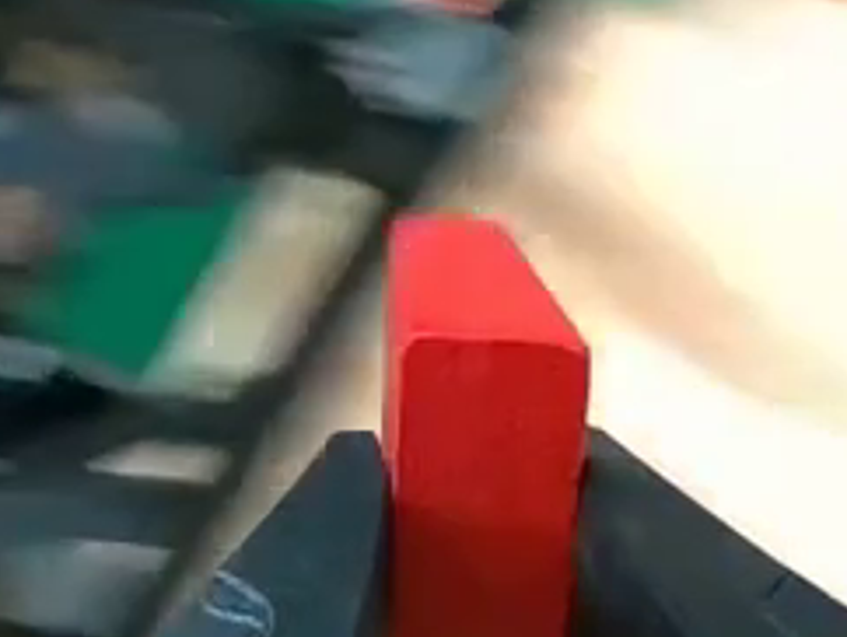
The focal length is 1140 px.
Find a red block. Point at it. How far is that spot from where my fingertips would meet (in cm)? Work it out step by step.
Where the fingertips would meet: pixel (485, 489), depth ≈ 10.9 cm
Red block: pixel (488, 393), depth ≈ 8.9 cm
Forward = object depth - fingertip depth = 8.9 - 10.9 = -2.0 cm
Right of the fingertips ≈ -0.2 cm
Down from the fingertips ≈ -1.1 cm
Total distance = √(forward² + right² + down²) = √((-2.0)² + (-0.2)² + (-1.1)²) = 2.3 cm
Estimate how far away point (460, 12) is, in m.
0.637
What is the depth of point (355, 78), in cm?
58.0
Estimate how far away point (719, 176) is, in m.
0.474
